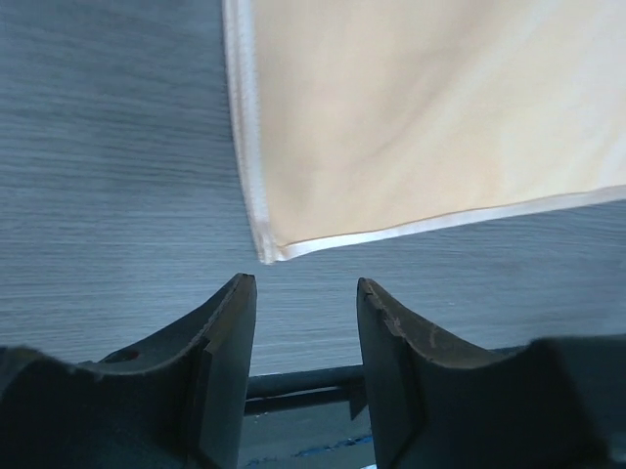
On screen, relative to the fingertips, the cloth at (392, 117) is higher.
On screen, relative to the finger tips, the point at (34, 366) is lower.
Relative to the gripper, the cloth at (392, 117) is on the right.
